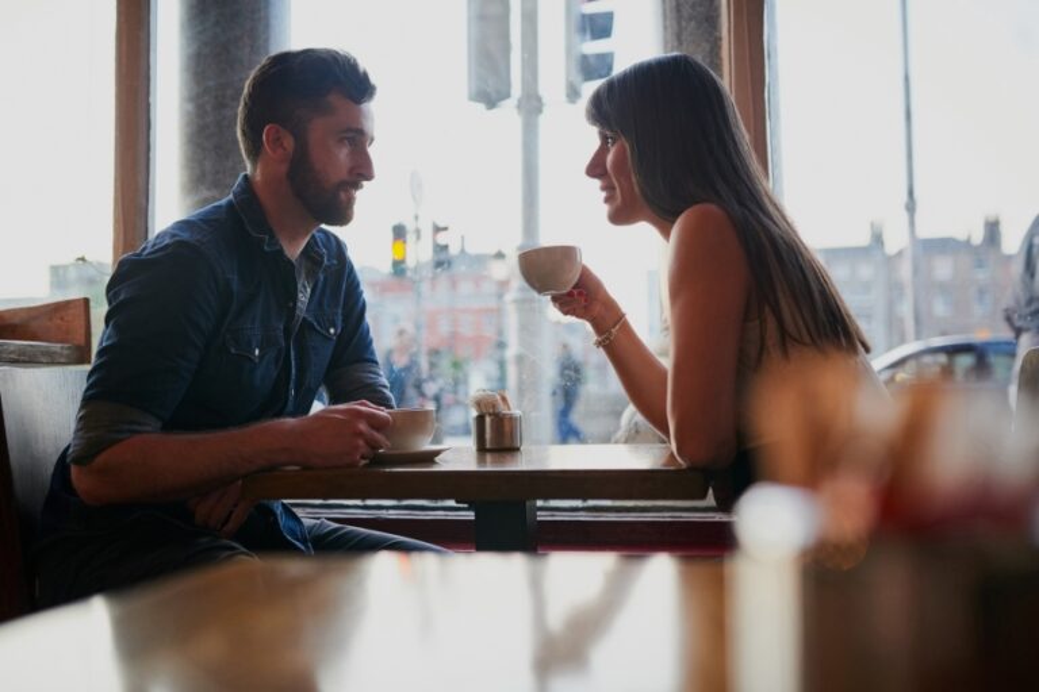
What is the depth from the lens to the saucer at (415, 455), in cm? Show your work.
Opposite edges: (370, 459), (448, 450)
Physical size across the line of sight ≈ 12.7 cm
Size in the image = sqrt((448 - 370)^2 + (459 - 450)^2) = 79 px
Focal length ≈ 930 px
Depth = focal length * physical size / size in the image = 930 * 12.7 / 79 = 149.5 cm
